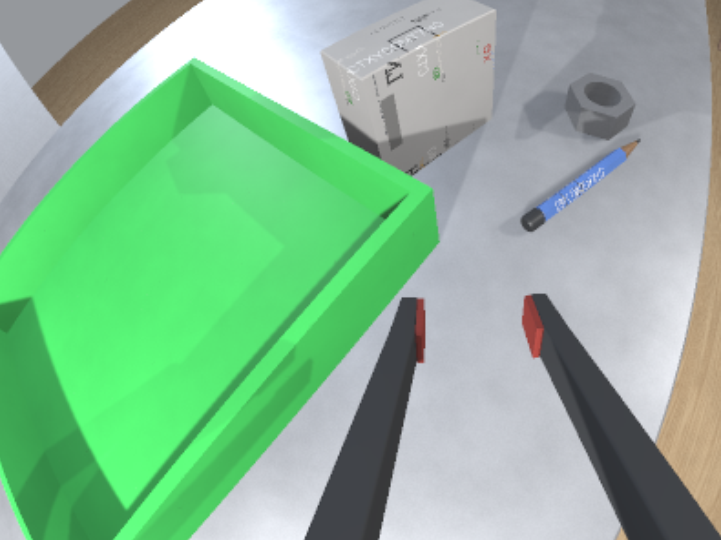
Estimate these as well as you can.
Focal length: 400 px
Q: Which is nearer in depth, the tray near column 177, row 320 or the box near column 417, row 79?
A. the box B. the tray
A: A. the box
Q: Compute the depth of the nut near column 595, row 115 in camera coordinates.
A. 0.111 m B. 0.190 m C. 0.038 m D. 0.065 m
A: B. 0.190 m
Q: Tell me the distance from the camera to the point at column 508, row 24.
A. 0.270 m B. 0.398 m
A: A. 0.270 m
Q: does the camera sit more than 0.38 m from the pencil near column 575, row 188
A. No B. Yes
A: A. No
